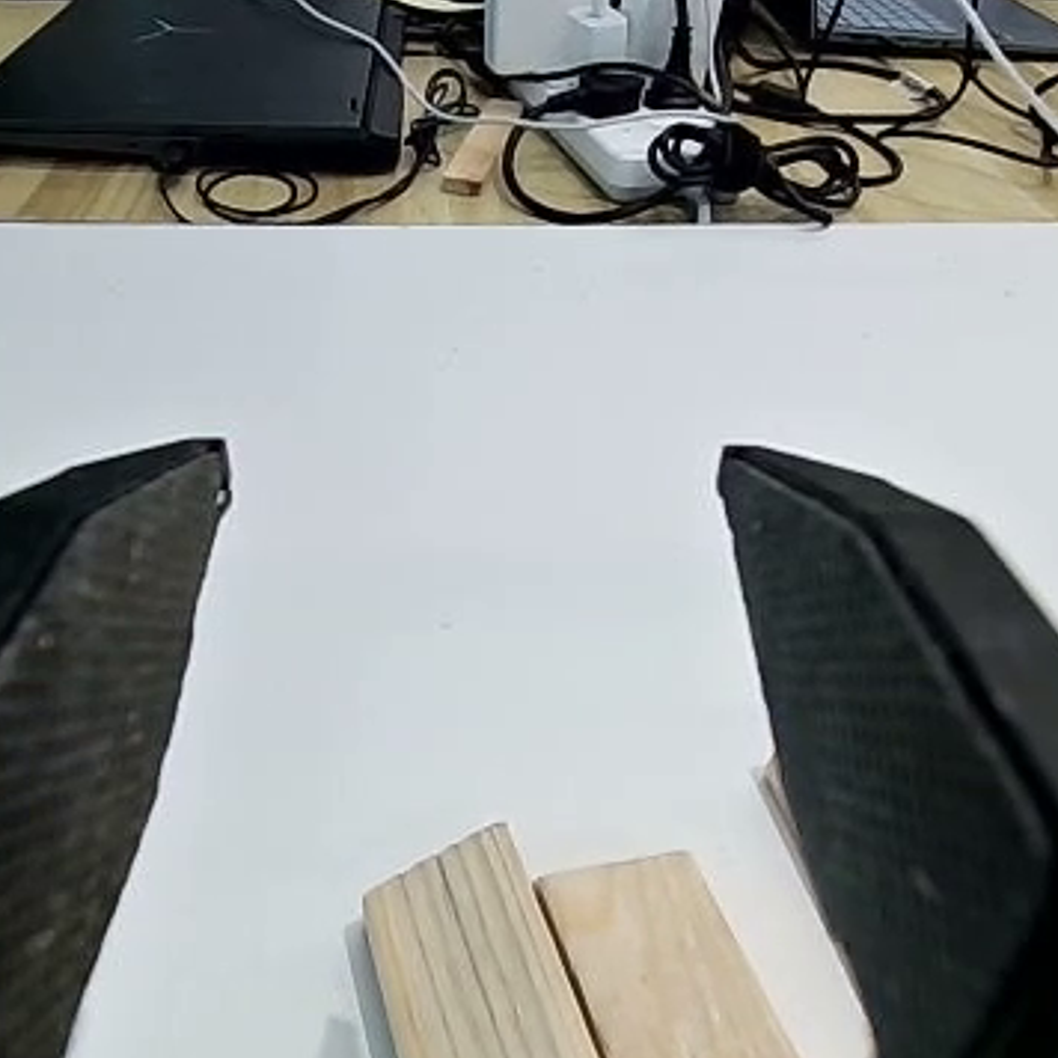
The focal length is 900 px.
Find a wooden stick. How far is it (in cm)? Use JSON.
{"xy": [497, 1056], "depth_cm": 17.3}
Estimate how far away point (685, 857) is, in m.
0.20
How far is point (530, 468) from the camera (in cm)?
33.7
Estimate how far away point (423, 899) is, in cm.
19.6
